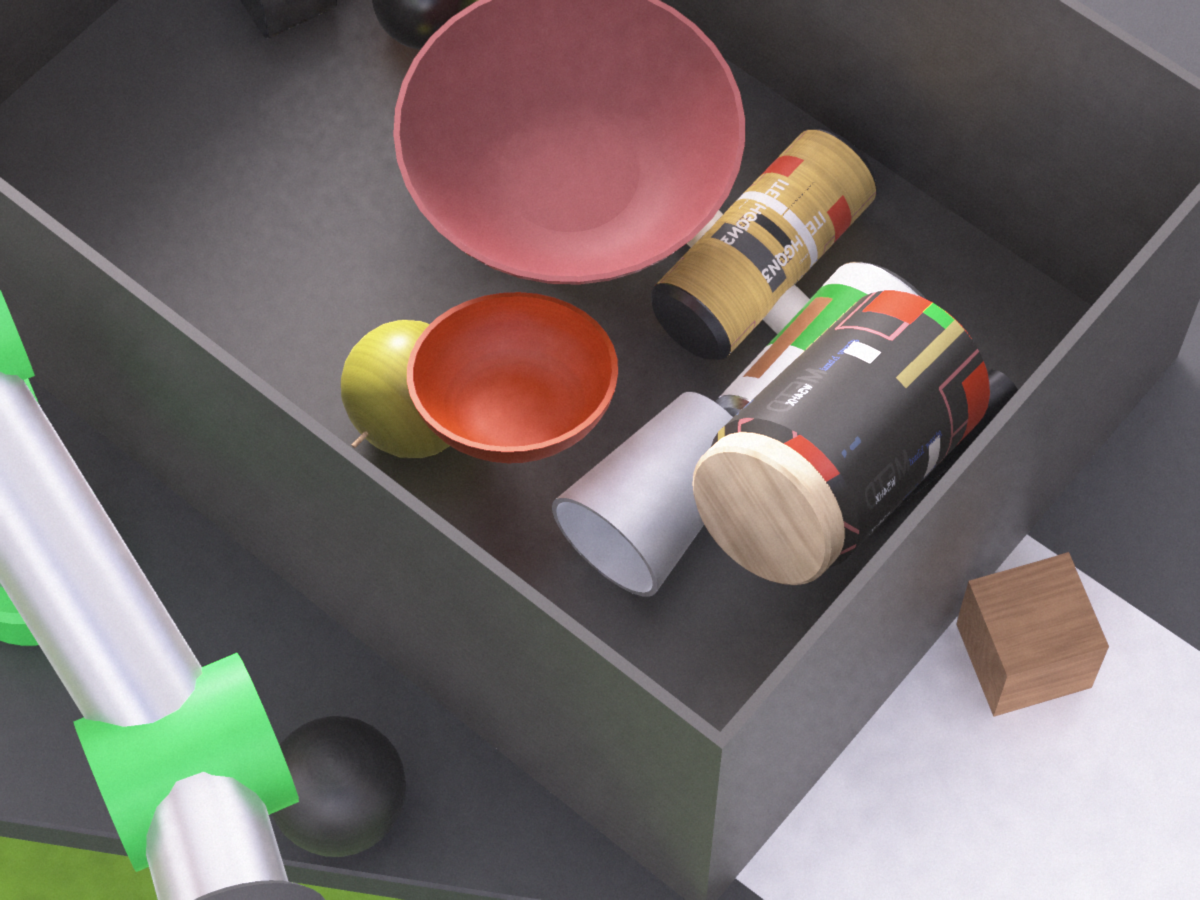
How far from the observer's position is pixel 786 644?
53.37 inches

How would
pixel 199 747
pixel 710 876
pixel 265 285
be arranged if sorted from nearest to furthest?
pixel 199 747 < pixel 710 876 < pixel 265 285

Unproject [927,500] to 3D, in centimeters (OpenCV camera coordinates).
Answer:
(14.0, 2.2, 115.1)

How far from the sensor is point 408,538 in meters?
1.18

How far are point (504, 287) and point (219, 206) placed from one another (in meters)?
0.17

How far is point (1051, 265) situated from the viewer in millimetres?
1444

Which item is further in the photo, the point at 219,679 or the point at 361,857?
the point at 361,857

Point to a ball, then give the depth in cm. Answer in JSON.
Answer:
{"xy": [341, 786], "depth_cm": 125.7}

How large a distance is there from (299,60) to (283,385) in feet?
0.69

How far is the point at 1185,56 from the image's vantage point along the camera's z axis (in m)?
1.52

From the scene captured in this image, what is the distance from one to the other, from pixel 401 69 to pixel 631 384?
23.9cm

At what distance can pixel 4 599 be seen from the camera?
1.33m

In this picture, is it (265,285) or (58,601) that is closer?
(58,601)

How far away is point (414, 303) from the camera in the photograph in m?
1.45

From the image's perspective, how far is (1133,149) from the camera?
1317 mm

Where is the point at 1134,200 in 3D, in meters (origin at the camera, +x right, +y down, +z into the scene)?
(0.267, -0.125, 1.348)

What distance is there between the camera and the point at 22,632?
1.34m

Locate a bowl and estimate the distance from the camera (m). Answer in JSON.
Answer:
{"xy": [569, 135], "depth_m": 1.391}

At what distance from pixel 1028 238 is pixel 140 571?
0.62 metres
